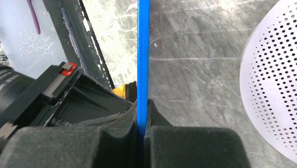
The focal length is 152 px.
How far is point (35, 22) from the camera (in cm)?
44.4
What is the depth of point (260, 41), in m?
0.15
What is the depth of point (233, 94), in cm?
22.9
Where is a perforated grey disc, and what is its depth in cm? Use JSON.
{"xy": [273, 76], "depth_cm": 14.7}
